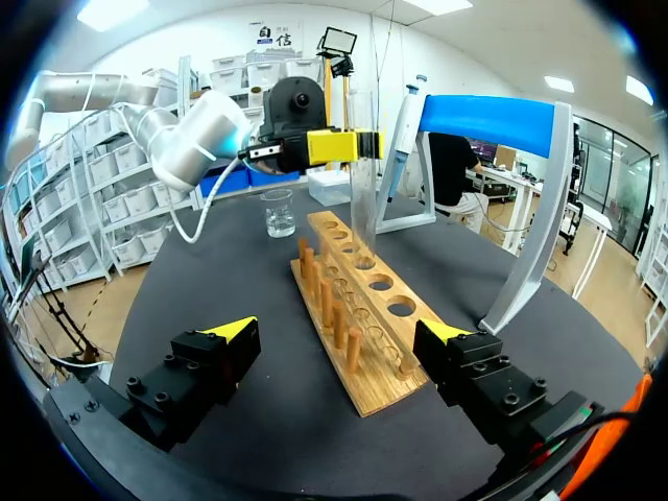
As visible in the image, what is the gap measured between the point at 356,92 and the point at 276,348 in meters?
0.25

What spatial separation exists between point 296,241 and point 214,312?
0.684 feet

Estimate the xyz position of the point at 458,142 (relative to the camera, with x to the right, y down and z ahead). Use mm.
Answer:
(852, -714, 1270)

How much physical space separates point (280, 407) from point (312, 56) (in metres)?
2.66

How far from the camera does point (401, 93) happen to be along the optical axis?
7.503 ft

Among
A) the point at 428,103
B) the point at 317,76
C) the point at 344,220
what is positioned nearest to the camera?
the point at 428,103

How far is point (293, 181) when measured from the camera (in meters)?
1.78

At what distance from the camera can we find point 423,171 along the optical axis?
41.5 cm

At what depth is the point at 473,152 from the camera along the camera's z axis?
4.221ft

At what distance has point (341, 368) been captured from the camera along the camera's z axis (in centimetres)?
17.7

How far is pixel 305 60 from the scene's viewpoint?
1.32m

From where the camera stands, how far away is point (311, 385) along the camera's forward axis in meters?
0.17

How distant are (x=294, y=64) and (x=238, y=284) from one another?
1.83 metres

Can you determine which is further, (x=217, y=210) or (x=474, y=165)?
(x=474, y=165)

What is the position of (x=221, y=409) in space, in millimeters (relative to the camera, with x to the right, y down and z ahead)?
(-109, 156, 140)

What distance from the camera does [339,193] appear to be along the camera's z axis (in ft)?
1.87

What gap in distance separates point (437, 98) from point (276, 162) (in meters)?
0.27

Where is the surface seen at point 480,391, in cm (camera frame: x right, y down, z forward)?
(4.3, 4.4, 4.4)

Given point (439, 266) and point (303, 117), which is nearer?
point (303, 117)

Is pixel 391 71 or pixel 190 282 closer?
pixel 190 282

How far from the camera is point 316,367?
0.19m

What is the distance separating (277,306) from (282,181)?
1636mm

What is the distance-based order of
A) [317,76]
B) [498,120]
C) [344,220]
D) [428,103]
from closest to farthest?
[498,120] < [428,103] < [344,220] < [317,76]
